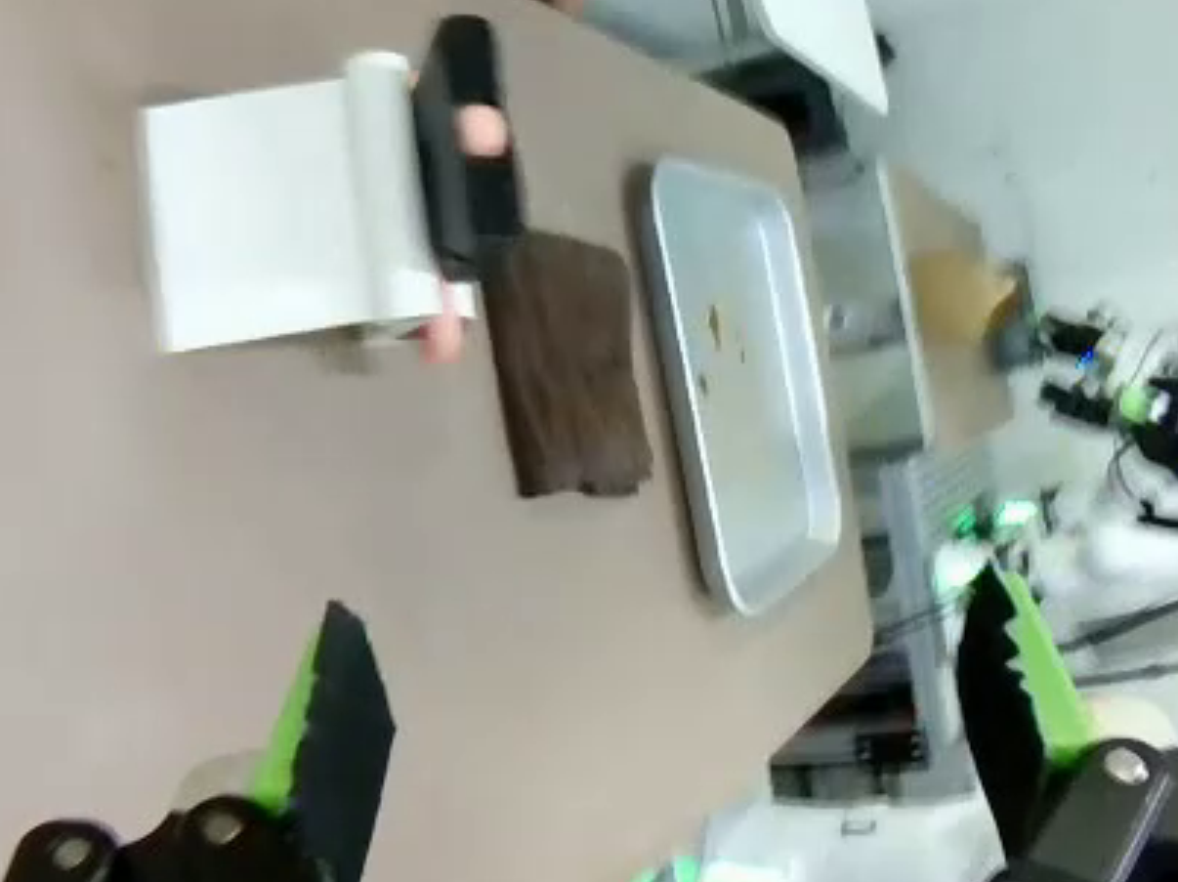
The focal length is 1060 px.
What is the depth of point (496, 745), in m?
0.534
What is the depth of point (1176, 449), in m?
0.795
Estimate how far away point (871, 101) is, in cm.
170.7
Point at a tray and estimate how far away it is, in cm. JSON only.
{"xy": [734, 323], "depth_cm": 92.7}
